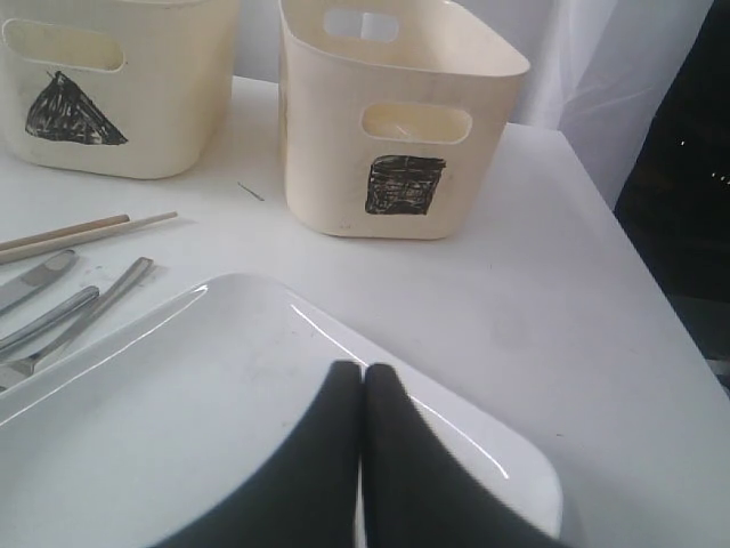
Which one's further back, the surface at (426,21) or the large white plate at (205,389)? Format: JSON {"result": "surface at (426,21)"}
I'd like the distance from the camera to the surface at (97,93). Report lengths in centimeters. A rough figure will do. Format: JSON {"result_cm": 39}
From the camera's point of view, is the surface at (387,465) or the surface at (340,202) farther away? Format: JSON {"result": "surface at (340,202)"}
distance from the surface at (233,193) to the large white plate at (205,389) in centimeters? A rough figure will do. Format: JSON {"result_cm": 21}
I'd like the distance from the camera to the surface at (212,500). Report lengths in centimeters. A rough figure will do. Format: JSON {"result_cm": 25}
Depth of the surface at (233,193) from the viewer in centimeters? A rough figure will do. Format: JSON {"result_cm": 46}
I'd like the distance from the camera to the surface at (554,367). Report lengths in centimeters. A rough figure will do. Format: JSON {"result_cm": 35}
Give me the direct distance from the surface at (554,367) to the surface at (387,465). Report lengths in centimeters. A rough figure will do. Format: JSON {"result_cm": 30}
